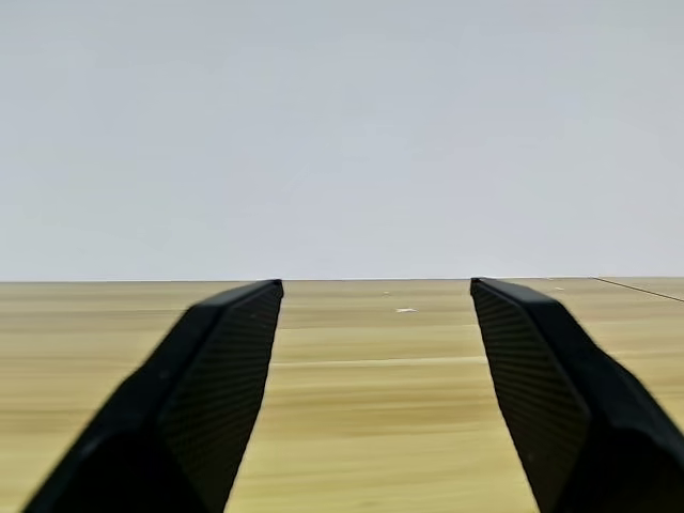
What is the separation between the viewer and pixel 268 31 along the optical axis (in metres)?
0.535

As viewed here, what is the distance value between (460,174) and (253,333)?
0.635 meters

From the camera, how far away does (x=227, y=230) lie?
0.616 metres

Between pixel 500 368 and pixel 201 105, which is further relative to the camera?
pixel 201 105

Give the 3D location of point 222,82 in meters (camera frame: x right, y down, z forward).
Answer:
(-0.218, -0.324, 0.551)

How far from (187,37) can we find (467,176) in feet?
1.780

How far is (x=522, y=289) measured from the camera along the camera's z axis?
8.1 centimetres

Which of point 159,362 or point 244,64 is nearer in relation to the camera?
point 159,362

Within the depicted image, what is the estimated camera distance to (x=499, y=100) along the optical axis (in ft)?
1.969

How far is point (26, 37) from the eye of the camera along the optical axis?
19.81 inches

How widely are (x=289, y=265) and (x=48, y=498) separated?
0.617 meters

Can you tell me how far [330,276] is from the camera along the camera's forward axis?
2.212 ft

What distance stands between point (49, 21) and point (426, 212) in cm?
71.0

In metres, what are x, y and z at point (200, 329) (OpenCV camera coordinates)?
(-0.030, 0.011, 0.064)

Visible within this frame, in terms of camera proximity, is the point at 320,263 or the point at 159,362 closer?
the point at 159,362

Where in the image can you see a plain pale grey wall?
[342, 127]

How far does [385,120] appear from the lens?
1.939ft

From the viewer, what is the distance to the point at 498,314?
8.1 cm
